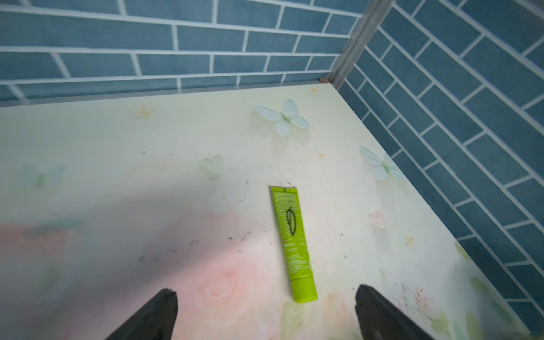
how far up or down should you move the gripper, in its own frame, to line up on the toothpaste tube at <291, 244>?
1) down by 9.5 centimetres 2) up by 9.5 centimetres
1) down by 9.5 centimetres
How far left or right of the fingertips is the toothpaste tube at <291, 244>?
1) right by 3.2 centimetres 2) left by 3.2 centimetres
1) right by 3.2 centimetres
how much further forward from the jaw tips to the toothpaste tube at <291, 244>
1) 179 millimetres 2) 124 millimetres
2) 124 millimetres
